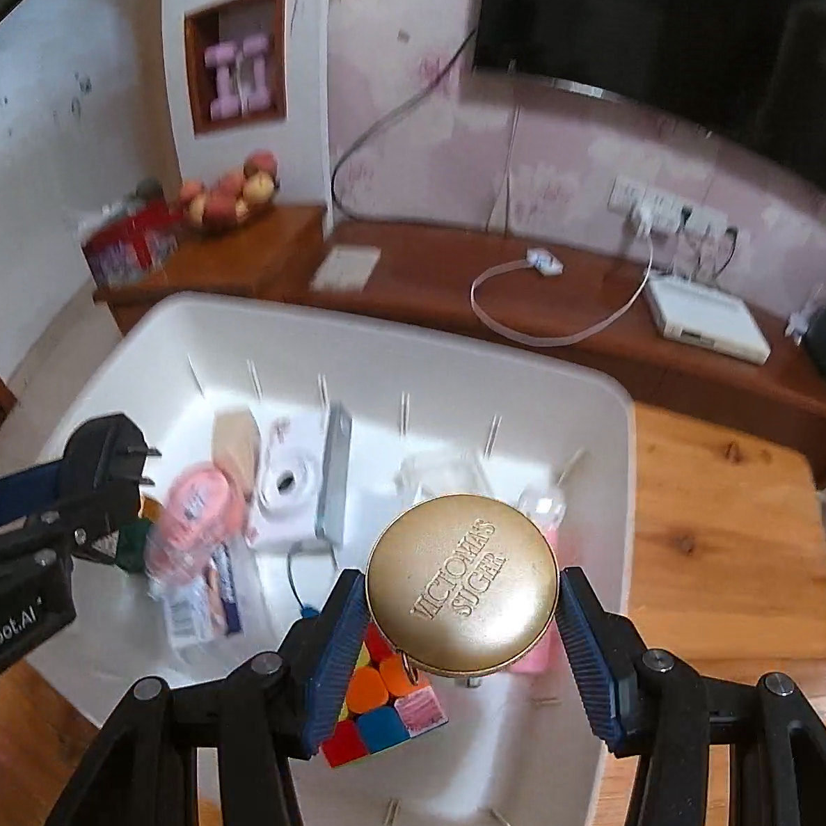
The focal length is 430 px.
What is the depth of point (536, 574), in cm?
11.1
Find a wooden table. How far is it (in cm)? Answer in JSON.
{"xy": [722, 547], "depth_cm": 26.6}
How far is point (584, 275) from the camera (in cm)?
94.9
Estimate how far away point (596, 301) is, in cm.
88.7
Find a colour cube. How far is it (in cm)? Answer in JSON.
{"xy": [381, 707], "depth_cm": 15.0}
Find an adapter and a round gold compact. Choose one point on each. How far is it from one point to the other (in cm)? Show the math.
Adapter: at (106, 474), depth ≈ 11.9 cm
Round gold compact: at (463, 589), depth ≈ 10.9 cm
Gap across the image ≈ 13.6 cm
Depth gap = 11.9 - 10.9 = 1.0 cm
Distance = √(gap across the image² + depth gap²) = √(13.6² + 1.0²) = 13.6 cm
